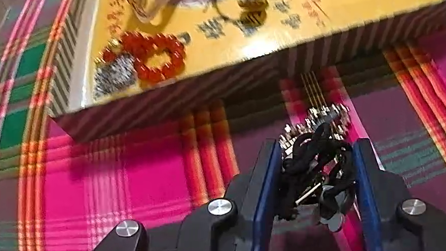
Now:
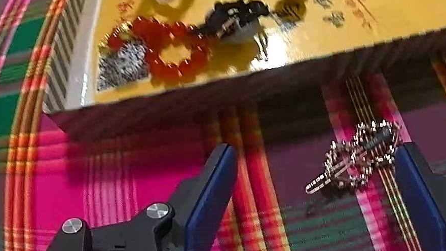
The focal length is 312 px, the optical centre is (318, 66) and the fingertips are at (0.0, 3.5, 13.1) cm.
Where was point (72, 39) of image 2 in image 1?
[71, 57]
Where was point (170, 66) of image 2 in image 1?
[154, 71]
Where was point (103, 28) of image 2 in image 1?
[97, 46]
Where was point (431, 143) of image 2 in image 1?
[380, 124]
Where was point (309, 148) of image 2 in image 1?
[268, 133]
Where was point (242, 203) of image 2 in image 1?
[213, 184]
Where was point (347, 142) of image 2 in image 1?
[300, 125]
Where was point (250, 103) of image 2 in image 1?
[217, 98]
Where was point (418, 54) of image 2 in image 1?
[367, 44]
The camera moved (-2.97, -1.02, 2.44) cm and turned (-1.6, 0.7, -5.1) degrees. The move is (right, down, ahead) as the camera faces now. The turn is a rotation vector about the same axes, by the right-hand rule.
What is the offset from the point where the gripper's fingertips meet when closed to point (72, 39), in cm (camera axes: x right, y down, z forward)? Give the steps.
Match in image 1: (71, 57)
Lens distortion: too large to triangulate
Depth ≈ 15.1 cm
Right of the camera ≈ -15.5 cm
Down from the camera ≈ -1.7 cm
Offset = (right, down, depth) − fingertips = (-15.5, -1.7, 15.1) − (0.0, 3.5, 13.1) = (-15.5, -5.2, 2.0) cm
Would closing now pinch that exact spot? no
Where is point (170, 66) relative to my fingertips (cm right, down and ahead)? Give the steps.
Match in image 1: (154, 71)
Lens distortion: too large to triangulate
Depth ≈ 16.1 cm
Right of the camera ≈ -8.3 cm
Down from the camera ≈ 0.0 cm
Offset = (right, down, depth) − fingertips = (-8.3, 0.0, 16.1) − (0.0, 3.5, 13.1) = (-8.3, -3.5, 3.0) cm
Would closing now pinch that exact spot? no
